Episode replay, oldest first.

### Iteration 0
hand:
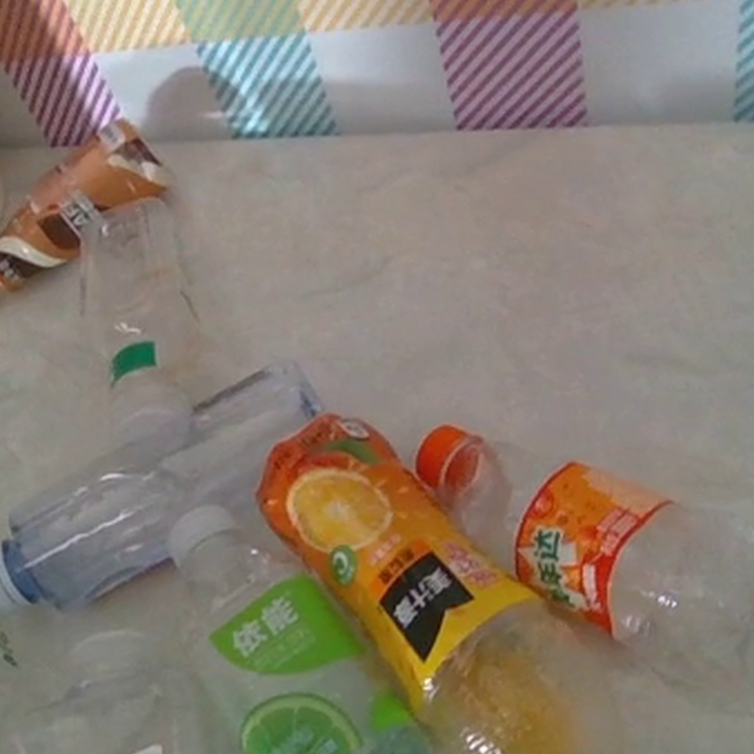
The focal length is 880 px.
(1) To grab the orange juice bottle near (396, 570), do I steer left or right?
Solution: right

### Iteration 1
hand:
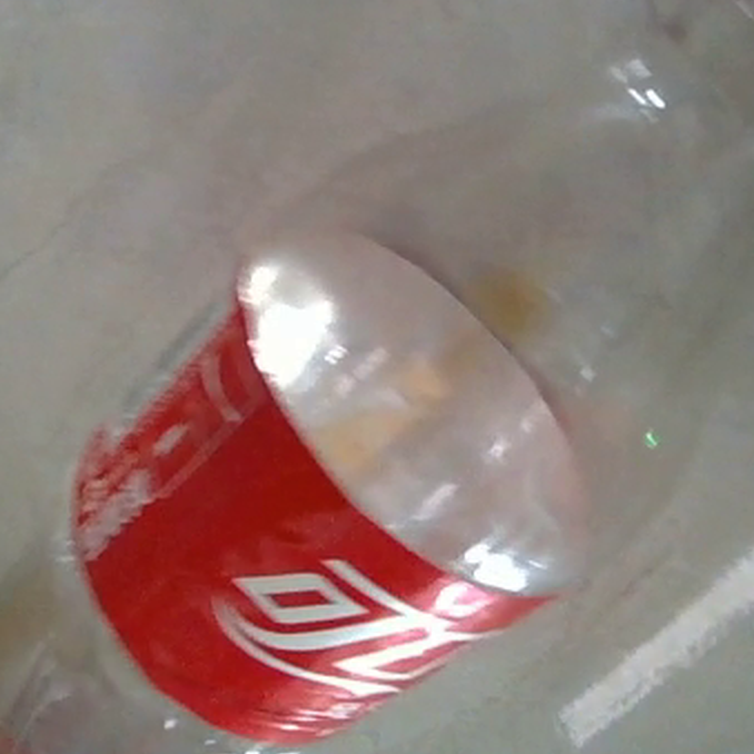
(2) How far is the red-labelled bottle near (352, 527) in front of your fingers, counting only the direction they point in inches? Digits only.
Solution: 0.4
